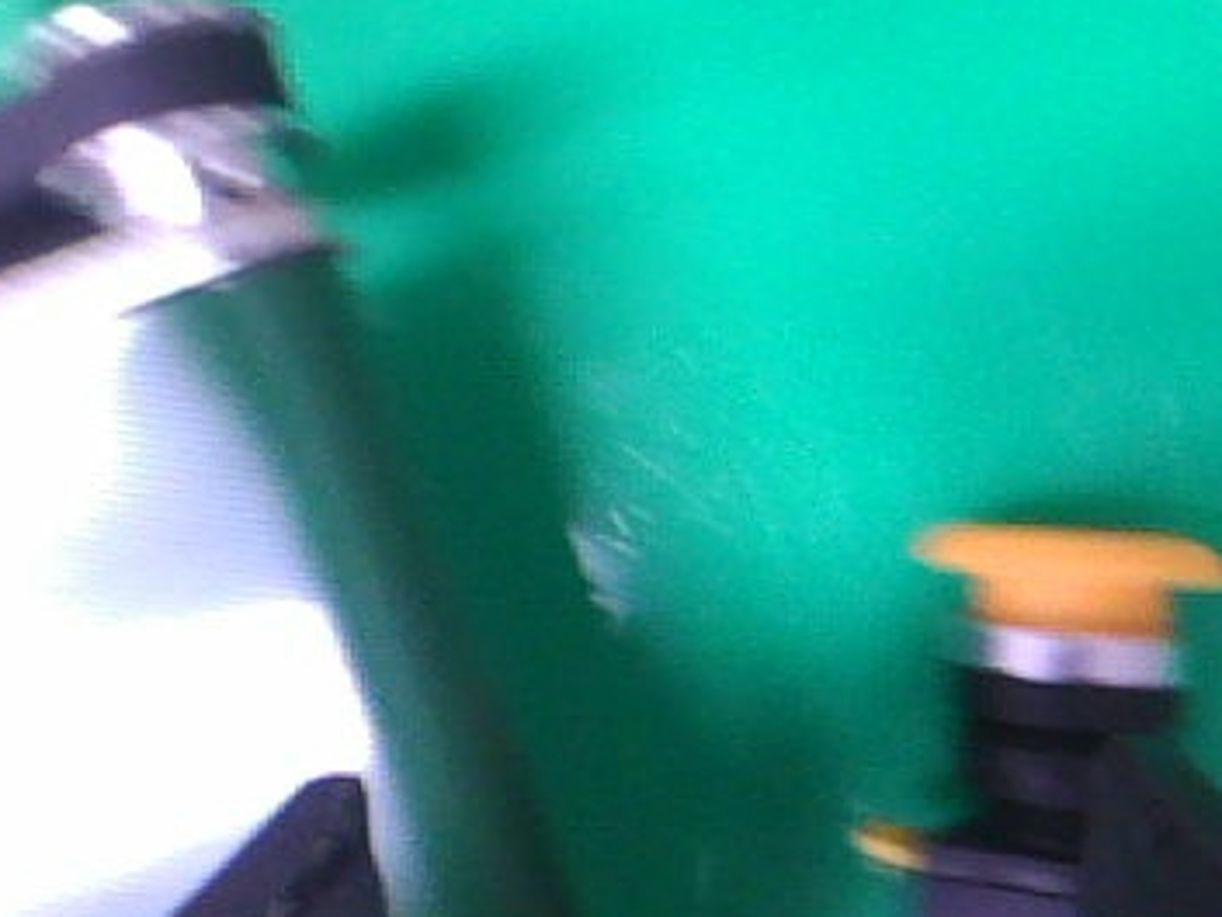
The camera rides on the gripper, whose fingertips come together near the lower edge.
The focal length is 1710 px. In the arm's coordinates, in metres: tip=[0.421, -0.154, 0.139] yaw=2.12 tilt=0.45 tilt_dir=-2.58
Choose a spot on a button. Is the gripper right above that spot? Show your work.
Button: at (1050, 818)
Going straight down, the gripper lands at: (762, 738)
Offset right in the image ≈ 0.035 m
Offset up in the image ≈ -0.008 m
Image right, in the arm's axes = (cos(yaw), sin(yaw)) = (cos(2.12), sin(2.12)) = (-0.522, 0.853)
Image up, in the arm's axes = (-sin(yaw), cos(yaw)) = (-0.853, -0.522)
Move = offset right · image right + offset up · image up = 0.035 · (-0.522, 0.853) + (-0.008) · (-0.853, -0.522) = (-0.011, 0.034) m
Target = tip + move = (0.421, -0.154) + (-0.011, 0.034) = (0.410, -0.120) m
Distance to move = √((-0.011)² + 0.034²) = 0.036 m
Lined up (within 0.02 m)? 0.036 ≥ 0.02, so no
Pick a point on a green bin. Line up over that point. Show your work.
Green bin: at (1008, 50)
Going straight down, the gripper lands at: (762, 738)
Offset right in the image ≈ 0.037 m
Offset up in the image ≈ 0.095 m
Image right, in the arm's axes = (cos(yaw), sin(yaw)) = (cos(2.12), sin(2.12)) = (-0.522, 0.853)
Image up, in the arm's axes = (-sin(yaw), cos(yaw)) = (-0.853, -0.522)
Move = offset right · image right + offset up · image up = 0.037 · (-0.522, 0.853) + 0.095 · (-0.853, -0.522) = (-0.100, -0.018) m
Target = tip + move = (0.421, -0.154) + (-0.100, -0.018) = (0.321, -0.172) m
Distance to move = √((-0.100)² + (-0.018)²) = 0.102 m
Lined up to begin with (within 0.02 m)? 0.102 ≥ 0.02, so no
